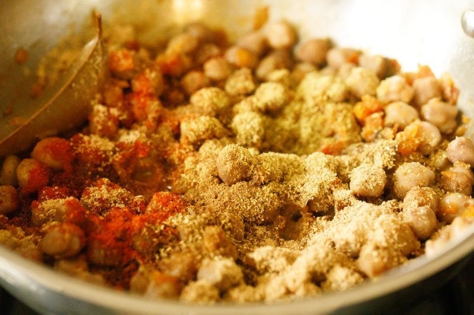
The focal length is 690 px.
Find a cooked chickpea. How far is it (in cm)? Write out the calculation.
Location: (394, 234)
Opposite edges: (374, 222), (416, 249)
Size in the image = sqrt((416 - 374)^2 + (249 - 222)^2) = 50 px
True size ≈ 1.2 cm
Distance from the camera = focal length * true size / size in the image = 690 * 1.2 / 50 = 16.6 cm
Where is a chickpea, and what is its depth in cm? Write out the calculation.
Location: (201, 129)
Opposite edges: (180, 132), (223, 127)
Size in the image = sqrt((223 - 180)^2 + (132 - 127)^2) = 43 px
True size ≈ 1.2 cm
Distance from the camera = focal length * true size / size in the image = 690 * 1.2 / 43 = 19.3 cm
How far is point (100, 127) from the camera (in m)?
0.198
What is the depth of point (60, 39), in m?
0.226
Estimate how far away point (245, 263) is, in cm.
16.2
